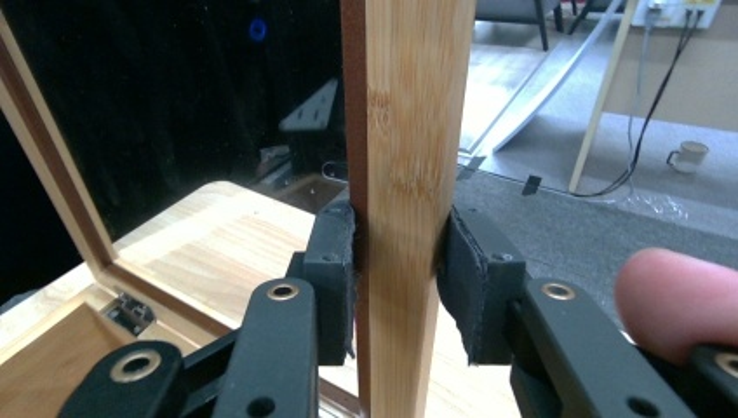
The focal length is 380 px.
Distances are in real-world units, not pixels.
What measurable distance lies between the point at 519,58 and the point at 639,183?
141.5 centimetres

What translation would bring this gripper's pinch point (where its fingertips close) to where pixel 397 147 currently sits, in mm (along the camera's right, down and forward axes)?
(-2, -20, -26)

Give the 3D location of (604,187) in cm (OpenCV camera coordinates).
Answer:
(90.2, -8.1, 143.4)

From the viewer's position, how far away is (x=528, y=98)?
2054 millimetres

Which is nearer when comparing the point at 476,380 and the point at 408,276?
the point at 408,276

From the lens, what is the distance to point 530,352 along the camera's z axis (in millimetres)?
68

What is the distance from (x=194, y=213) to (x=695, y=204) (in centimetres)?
161.8

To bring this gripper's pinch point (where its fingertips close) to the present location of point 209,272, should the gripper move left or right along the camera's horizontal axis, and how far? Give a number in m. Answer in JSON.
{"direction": "left", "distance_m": 0.158}

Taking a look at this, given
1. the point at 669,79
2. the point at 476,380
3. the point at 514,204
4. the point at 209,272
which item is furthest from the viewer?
the point at 514,204

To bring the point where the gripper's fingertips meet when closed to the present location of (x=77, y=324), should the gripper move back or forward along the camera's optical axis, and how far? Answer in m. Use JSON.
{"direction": "forward", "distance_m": 0.128}

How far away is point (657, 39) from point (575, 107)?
974 mm

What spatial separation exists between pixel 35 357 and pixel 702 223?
1666mm

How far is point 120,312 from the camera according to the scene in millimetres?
231

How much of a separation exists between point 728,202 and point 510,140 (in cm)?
80.1

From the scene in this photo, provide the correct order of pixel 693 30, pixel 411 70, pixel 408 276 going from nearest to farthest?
1. pixel 411 70
2. pixel 408 276
3. pixel 693 30

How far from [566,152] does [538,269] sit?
73.6 cm

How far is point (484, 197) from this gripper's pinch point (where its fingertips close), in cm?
140.5

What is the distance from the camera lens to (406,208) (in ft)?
0.30

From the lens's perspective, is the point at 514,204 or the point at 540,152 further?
the point at 540,152

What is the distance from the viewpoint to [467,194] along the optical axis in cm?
146.8

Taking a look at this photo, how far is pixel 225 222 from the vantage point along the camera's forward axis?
41.2cm

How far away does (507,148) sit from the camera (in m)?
1.71

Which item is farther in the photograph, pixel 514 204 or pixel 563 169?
pixel 563 169

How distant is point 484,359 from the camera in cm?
7.9

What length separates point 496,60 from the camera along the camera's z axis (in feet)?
8.32

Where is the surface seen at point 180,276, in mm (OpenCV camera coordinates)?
(-177, 63, 354)

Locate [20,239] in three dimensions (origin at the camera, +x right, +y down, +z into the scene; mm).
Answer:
(-663, 59, 716)
